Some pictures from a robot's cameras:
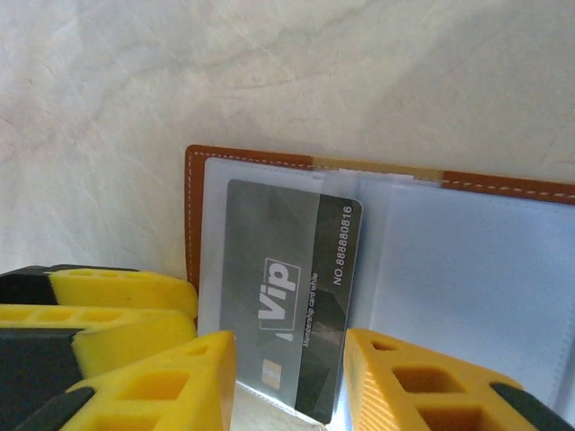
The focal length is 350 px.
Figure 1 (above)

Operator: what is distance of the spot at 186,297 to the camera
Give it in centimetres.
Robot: 16.1
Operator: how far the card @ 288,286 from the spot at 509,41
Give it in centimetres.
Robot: 10.2
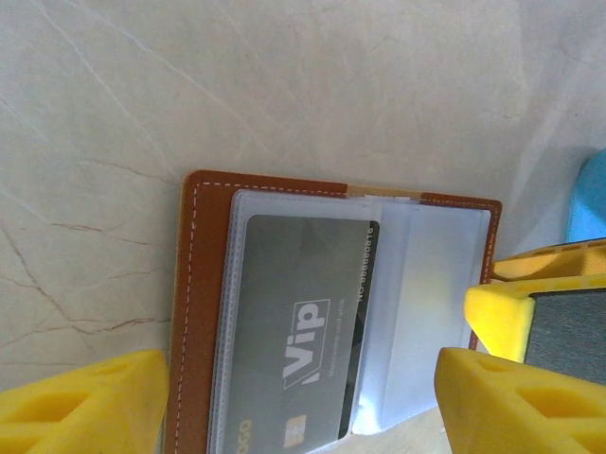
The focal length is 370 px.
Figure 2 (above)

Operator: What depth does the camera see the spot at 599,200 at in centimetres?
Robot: 22.7
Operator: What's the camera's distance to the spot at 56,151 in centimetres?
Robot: 8.6
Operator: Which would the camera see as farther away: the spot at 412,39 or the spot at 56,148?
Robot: spot at 412,39
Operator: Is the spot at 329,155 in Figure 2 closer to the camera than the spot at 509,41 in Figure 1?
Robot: nope
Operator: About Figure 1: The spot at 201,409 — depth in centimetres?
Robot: 6.1
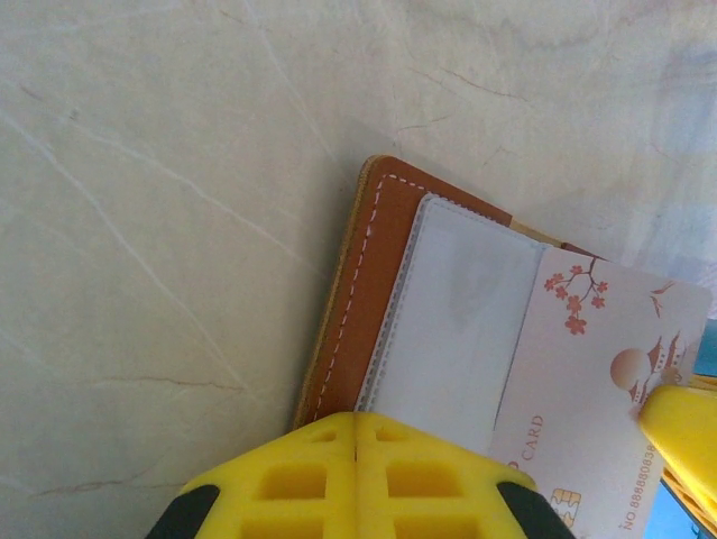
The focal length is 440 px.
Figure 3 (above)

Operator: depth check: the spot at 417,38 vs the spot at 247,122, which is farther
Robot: spot at 417,38
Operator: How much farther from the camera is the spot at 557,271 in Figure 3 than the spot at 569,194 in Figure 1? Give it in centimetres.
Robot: 2.9
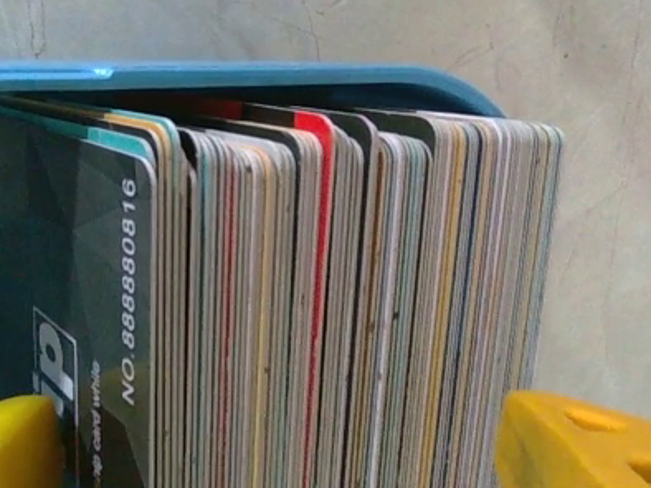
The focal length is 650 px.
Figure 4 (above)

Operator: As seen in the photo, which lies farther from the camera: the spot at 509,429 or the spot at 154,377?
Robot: spot at 509,429
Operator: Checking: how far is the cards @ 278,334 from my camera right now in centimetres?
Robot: 8.1
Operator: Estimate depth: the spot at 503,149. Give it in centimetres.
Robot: 9.6
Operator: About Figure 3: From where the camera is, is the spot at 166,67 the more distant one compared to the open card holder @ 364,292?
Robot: nope
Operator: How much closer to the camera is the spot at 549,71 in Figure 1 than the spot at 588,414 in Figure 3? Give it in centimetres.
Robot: 3.6
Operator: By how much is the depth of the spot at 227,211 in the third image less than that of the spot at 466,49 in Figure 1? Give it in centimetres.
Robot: 2.8
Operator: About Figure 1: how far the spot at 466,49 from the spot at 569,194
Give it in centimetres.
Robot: 4.9
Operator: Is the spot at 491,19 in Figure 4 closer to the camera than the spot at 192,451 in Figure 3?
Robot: nope
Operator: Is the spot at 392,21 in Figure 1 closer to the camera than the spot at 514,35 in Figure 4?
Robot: yep
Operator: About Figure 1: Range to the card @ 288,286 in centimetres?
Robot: 13.2
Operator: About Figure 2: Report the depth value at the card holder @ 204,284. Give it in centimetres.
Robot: 10.4
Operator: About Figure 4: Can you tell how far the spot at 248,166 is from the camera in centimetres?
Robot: 7.2
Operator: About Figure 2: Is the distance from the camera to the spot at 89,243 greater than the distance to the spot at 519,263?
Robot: nope
